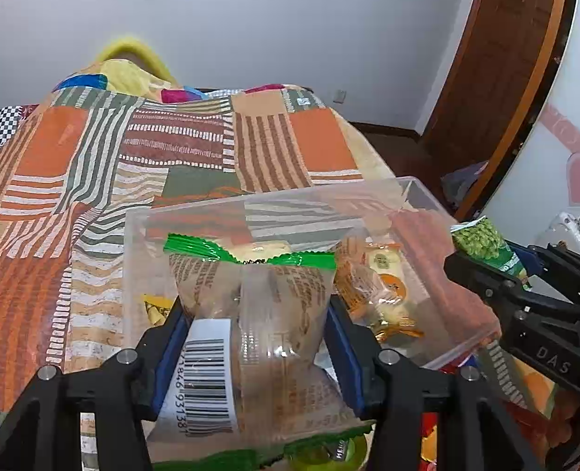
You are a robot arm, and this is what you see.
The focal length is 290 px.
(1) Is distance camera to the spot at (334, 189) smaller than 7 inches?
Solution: no
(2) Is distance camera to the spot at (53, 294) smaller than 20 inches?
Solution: yes
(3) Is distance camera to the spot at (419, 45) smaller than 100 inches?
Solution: yes
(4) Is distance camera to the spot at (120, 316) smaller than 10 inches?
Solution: yes
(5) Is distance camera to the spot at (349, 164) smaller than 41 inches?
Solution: yes
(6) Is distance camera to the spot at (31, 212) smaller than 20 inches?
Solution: yes
